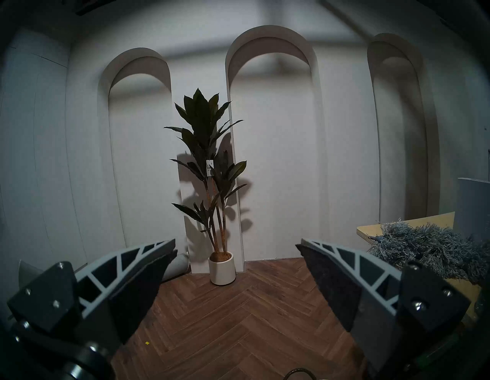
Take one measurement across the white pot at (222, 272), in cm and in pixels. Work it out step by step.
Physical size ≈ 21.4 cm
Edges: (209, 271), (235, 267)
Apparent size = √((235 - 209)² + (271 - 267)²) = 26 px
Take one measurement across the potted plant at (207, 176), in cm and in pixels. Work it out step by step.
Physical size ≈ 147.7 cm
Edges: (200, 92), (217, 284)
Apparent size = √((217 - 200)² + (284 - 92)²) = 193 px
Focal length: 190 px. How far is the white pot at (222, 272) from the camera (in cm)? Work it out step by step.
Distance = focal length · physical size / apparent size = 190 · 21.4 / 26 = 156.4 cm
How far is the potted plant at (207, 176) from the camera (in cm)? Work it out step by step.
Distance = focal length · physical size / apparent size = 190 · 147.7 / 193 = 145.4 cm
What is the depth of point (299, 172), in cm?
175.7
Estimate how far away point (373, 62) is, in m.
1.587
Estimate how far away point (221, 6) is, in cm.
142.0
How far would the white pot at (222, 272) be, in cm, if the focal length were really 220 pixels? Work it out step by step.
Distance = focal length · physical size / apparent size = 220 · 21.4 / 26 = 181.1 cm
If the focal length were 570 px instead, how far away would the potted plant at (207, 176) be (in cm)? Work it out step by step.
Distance = focal length · physical size / apparent size = 570 · 147.7 / 193 = 436.2 cm
